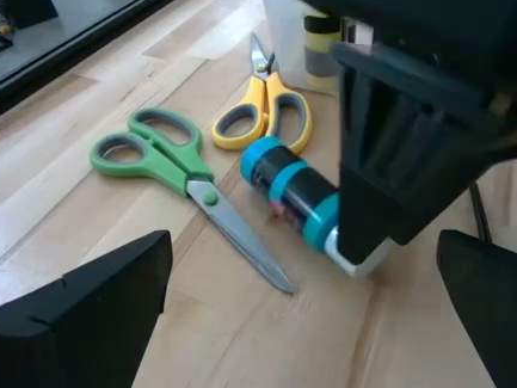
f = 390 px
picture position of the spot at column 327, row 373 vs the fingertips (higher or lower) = lower
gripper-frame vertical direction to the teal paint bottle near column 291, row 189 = down
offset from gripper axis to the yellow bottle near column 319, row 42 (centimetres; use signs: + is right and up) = 2.5, 5.1
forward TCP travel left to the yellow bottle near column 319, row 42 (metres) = 0.218
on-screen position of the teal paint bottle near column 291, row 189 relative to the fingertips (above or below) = above
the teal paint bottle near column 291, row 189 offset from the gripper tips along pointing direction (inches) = 4.0
